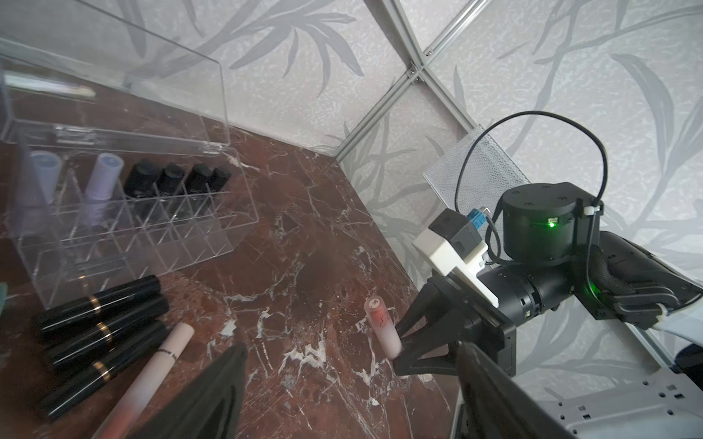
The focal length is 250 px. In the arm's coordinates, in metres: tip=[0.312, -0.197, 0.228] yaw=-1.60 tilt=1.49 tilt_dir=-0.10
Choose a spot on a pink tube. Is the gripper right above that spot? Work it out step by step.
Pink tube: pixel (374, 307)
Spot straight below the gripper: below the image
Offset right in the image ≈ 0.071 m
Offset up in the image ≈ 0.087 m
Image right, in the arm's axes = (cos(yaw), sin(yaw)) = (cos(-1.60), sin(-1.60)) = (-0.029, -1.000)
Image up, in the arm's axes = (-sin(yaw), cos(yaw)) = (1.000, -0.029)
Move = offset right · image right + offset up · image up = 0.071 · (-0.029, -1.000) + 0.087 · (1.000, -0.029) = (0.085, -0.074) m
Target = tip + move = (0.312, -0.197) + (0.085, -0.074) = (0.397, -0.271) m
Length of the move = √(0.085² + (-0.074)²) = 0.113 m
Lined up (within 0.02 m)? 0.113 ≥ 0.02, so no
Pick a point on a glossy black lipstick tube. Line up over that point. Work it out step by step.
Glossy black lipstick tube: pixel (89, 310)
Spot straight below the gripper: below the image
Offset right in the image ≈ -0.107 m
Offset up in the image ≈ 0.077 m
Image right, in the arm's axes = (cos(yaw), sin(yaw)) = (cos(-1.60), sin(-1.60)) = (-0.029, -1.000)
Image up, in the arm's axes = (-sin(yaw), cos(yaw)) = (1.000, -0.029)
Move = offset right · image right + offset up · image up = -0.107 · (-0.029, -1.000) + 0.077 · (1.000, -0.029) = (0.080, 0.105) m
Target = tip + move = (0.312, -0.197) + (0.080, 0.105) = (0.392, -0.092) m
Length of the move = √(0.080² + 0.105²) = 0.132 m
Lined up before moving (within 0.02 m)? 0.132 ≥ 0.02, so no
